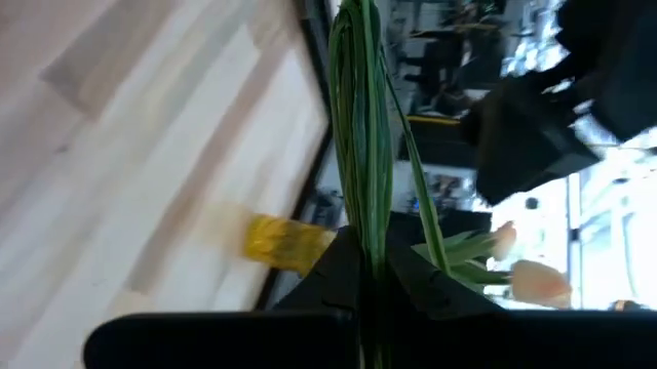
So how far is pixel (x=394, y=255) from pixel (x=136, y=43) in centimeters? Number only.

24.7

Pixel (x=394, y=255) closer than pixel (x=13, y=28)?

yep

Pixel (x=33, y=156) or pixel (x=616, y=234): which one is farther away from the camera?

pixel (x=616, y=234)

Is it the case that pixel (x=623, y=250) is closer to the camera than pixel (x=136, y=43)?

nope

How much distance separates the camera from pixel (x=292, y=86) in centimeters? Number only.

45.7

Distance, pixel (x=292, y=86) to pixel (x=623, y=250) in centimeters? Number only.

442.1

